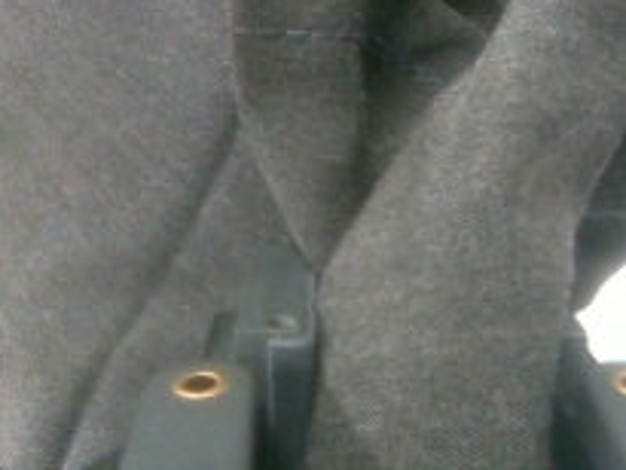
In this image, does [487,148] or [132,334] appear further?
[132,334]

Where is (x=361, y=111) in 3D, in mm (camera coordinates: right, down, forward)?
(7, -17, 89)

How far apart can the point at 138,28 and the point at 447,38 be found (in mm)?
52

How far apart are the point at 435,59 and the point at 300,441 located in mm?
52

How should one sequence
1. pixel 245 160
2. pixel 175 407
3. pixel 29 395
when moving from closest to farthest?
pixel 175 407, pixel 245 160, pixel 29 395

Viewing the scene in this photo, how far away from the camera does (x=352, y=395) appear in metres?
0.07

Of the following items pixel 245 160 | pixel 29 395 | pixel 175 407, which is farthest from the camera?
pixel 29 395

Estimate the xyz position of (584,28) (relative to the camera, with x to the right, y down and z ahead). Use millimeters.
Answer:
(30, -23, 72)

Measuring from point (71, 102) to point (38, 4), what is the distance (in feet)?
0.06

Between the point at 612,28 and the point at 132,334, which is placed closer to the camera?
the point at 612,28

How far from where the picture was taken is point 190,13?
0.11 meters

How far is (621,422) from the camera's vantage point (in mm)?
64

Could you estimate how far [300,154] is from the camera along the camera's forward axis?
0.291 ft

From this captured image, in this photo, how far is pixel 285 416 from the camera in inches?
2.94

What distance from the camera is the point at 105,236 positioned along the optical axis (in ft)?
0.38

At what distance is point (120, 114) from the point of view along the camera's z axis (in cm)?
11.4

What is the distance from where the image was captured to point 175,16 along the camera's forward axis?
0.11m

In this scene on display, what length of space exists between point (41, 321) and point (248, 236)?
0.159 ft

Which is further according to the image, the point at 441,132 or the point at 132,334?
the point at 132,334

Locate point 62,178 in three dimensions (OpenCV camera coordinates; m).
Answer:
(-0.046, -0.010, 0.121)

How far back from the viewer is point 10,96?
0.12m

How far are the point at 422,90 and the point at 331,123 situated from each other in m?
0.01

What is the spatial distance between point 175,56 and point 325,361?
2.35 inches
